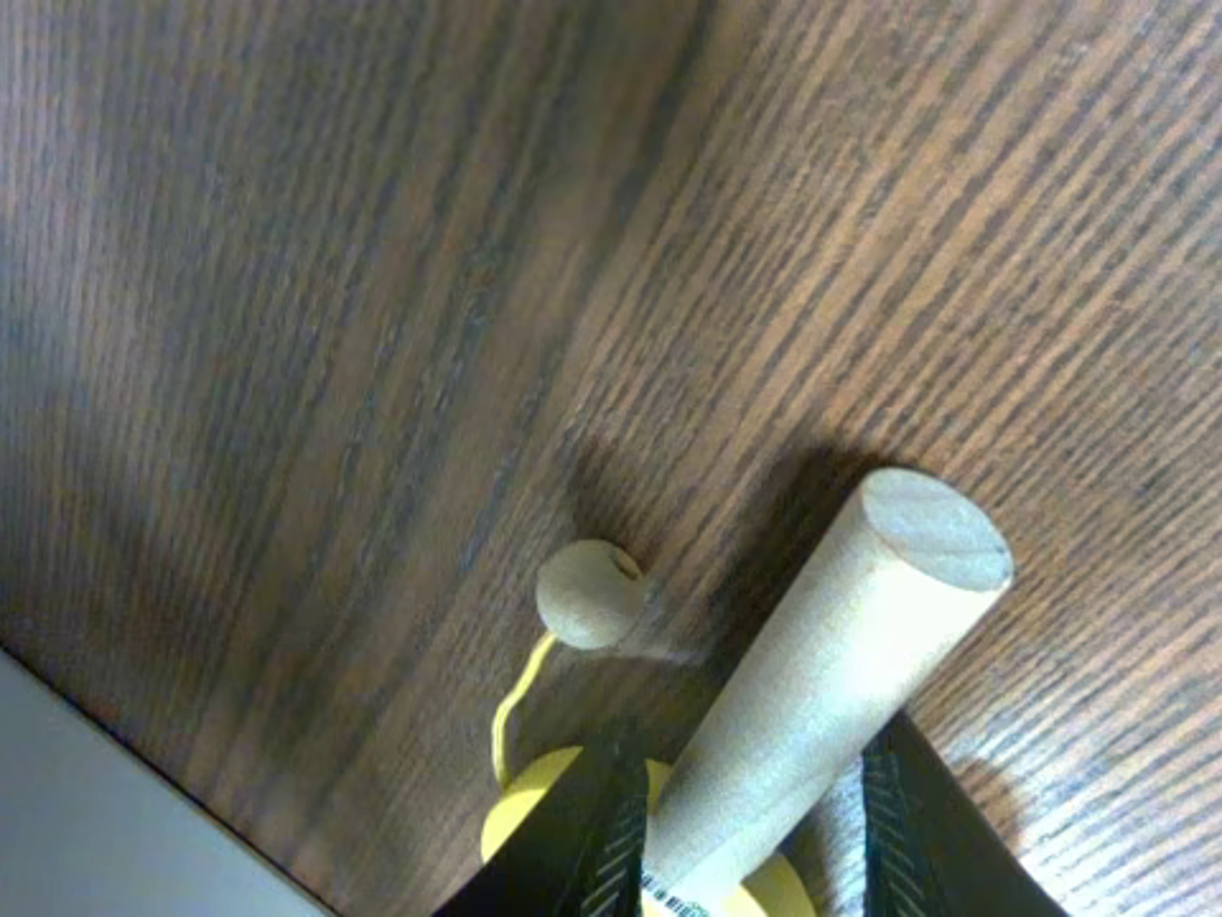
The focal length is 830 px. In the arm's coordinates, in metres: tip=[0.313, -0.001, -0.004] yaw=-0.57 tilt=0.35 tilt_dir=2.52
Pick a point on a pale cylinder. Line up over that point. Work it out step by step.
Pale cylinder: at (902, 582)
Where the gripper would land: (731, 758)
Offset right in the picture ~ 0.018 m
Offset up in the picture ~ 0.032 m
Picture right, in the arm's axes = (cos(yaw), sin(yaw)) = (cos(-0.57), sin(-0.57)) = (0.842, -0.540)
Picture up, in the arm's axes = (-sin(yaw), cos(yaw)) = (0.540, 0.842)
Move = offset right * picture right + offset up * picture up = 0.018 * (0.842, -0.540) + 0.032 * (0.540, 0.842) = (0.032, 0.017) m
Goal = tip + move = (0.313, -0.001) + (0.032, 0.017) = (0.345, 0.016) m
Length of the move = sqrt(0.032**2 + 0.017**2) = 0.036 m
Lined up before moving (within 0.02 m)? 0.036 >= 0.02, so no
